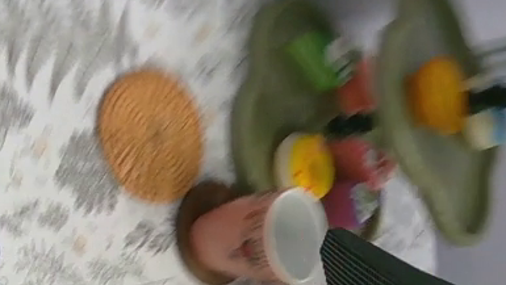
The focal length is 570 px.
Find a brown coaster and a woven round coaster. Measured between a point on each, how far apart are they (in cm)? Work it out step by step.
Brown coaster: pixel (210, 192), depth ≈ 48.2 cm
Woven round coaster: pixel (149, 120), depth ≈ 44.6 cm
Gap across the image ≈ 7.8 cm
Depth gap = 48.2 − 44.6 = 3.6 cm
Distance = √(gap across the image² + depth gap²) = √(7.8² + 3.6²) = 8.6 cm
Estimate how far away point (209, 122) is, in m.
0.497
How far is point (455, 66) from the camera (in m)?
0.506
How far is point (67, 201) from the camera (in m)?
0.393
